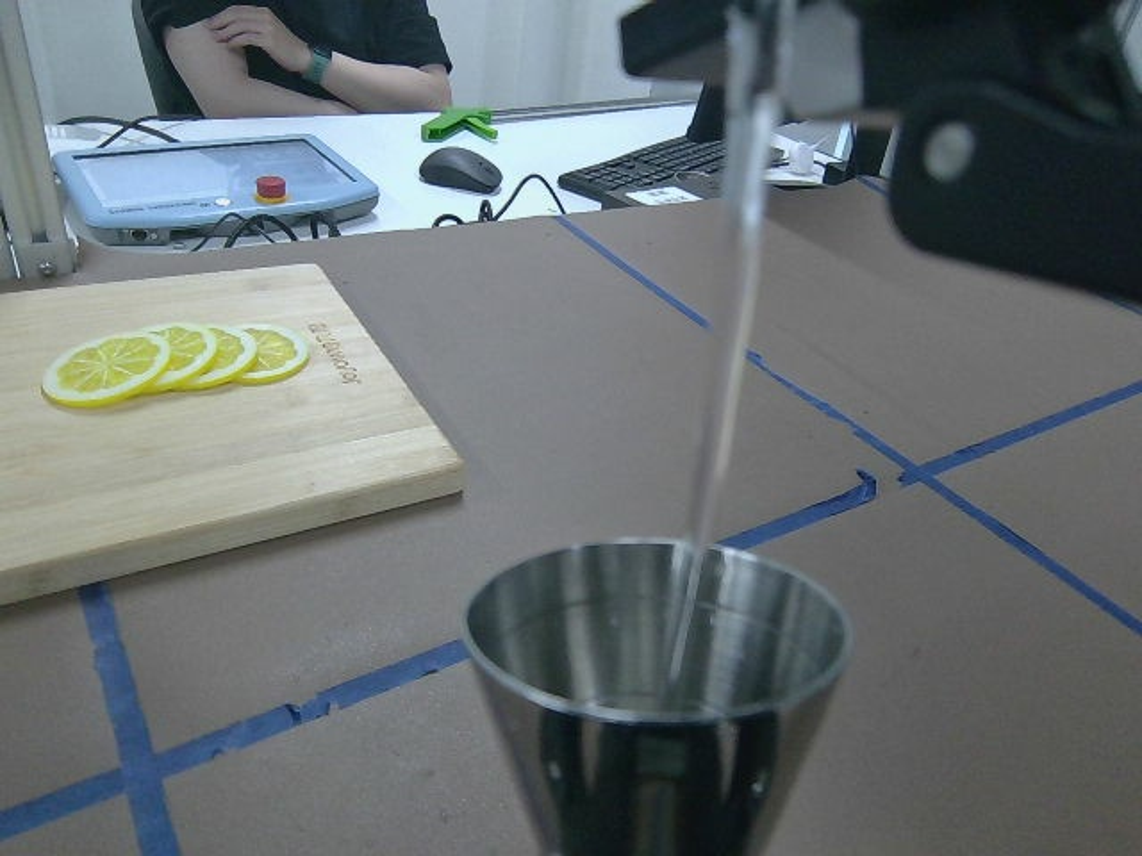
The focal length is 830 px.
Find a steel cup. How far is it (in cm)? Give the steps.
Pixel: (632, 765)
Endpoints: (486, 698), (827, 698)
Size in the image = 827 - 486 = 341 px
Real size ≈ 4.9 cm
Distance = focal length · real size / size in the image = 830 · 4.9 / 341 = 11.9 cm
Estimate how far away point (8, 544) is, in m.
0.31
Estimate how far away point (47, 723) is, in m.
0.27
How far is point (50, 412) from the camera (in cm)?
38.1
